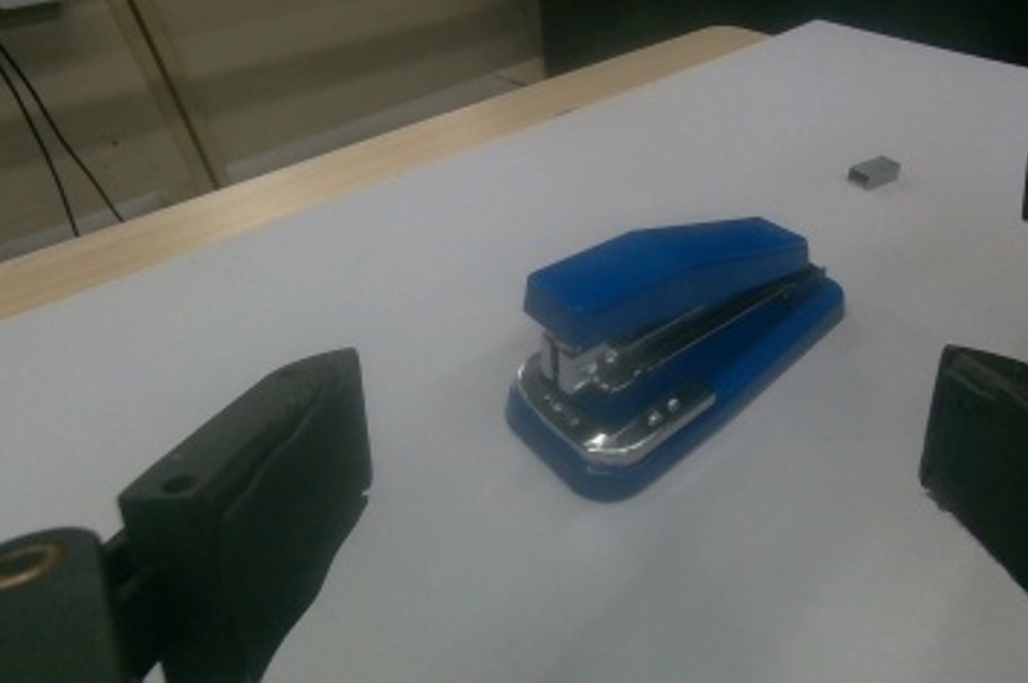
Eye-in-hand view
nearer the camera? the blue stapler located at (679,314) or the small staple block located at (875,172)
Pretty sure it's the blue stapler.
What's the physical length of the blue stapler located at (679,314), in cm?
Somewhere around 11.5 cm.
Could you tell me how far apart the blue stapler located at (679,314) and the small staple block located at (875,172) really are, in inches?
approx 7.5 in
